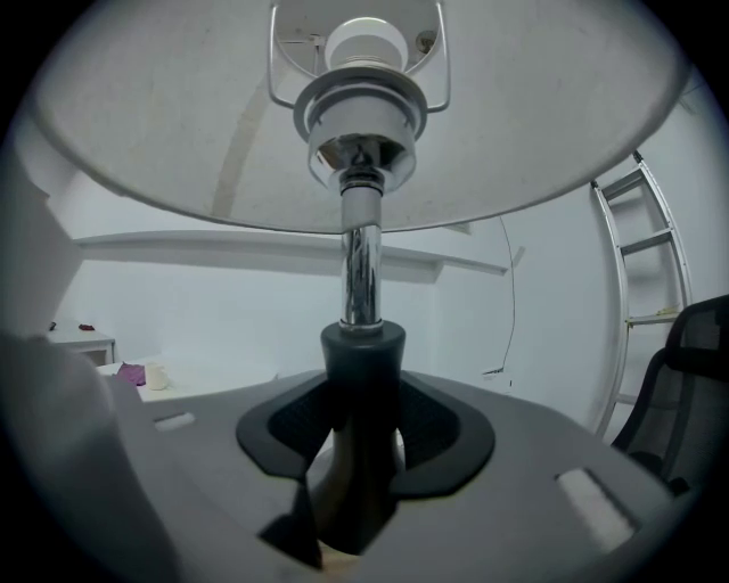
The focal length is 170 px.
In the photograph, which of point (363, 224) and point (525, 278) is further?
point (525, 278)

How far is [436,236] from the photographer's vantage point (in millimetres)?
989

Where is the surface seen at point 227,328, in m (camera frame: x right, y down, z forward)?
(-0.747, 0.220, 0.747)

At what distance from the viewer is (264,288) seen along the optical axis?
0.834 metres

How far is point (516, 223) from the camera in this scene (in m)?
1.085

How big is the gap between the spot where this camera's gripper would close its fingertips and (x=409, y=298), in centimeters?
96.3

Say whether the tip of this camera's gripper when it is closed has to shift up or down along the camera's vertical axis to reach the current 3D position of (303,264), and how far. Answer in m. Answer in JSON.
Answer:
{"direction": "up", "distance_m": 0.177}

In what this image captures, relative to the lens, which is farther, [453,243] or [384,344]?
[453,243]

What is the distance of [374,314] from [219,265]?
1110mm

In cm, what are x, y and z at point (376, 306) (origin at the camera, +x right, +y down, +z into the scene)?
(0.4, 1.0, 8.3)

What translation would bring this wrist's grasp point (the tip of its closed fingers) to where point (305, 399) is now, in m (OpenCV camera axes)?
(-0.022, 0.000, -0.037)

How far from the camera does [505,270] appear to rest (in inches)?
45.26

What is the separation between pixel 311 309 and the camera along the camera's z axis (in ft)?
2.886

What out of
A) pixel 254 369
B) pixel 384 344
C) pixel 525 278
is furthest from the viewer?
pixel 525 278

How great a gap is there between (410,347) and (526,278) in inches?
39.33

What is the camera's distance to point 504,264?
112.6cm

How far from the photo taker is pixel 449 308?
1.042 metres

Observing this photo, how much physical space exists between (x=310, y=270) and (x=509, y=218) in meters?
1.596

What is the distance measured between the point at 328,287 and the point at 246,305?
1.496ft

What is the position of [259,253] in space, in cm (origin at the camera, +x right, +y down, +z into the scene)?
(-60.9, -18.9, 85.5)

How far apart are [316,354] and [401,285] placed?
63.1 cm

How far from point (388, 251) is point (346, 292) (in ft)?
2.918

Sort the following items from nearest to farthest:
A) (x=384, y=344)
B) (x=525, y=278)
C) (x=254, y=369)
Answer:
(x=384, y=344) < (x=254, y=369) < (x=525, y=278)

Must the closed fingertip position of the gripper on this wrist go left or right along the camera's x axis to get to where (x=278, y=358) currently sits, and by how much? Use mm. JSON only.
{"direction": "left", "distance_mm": 458}

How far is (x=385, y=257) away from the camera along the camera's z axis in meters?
1.020

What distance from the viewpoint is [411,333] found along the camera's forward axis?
100.2 cm

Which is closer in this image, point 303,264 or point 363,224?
point 363,224
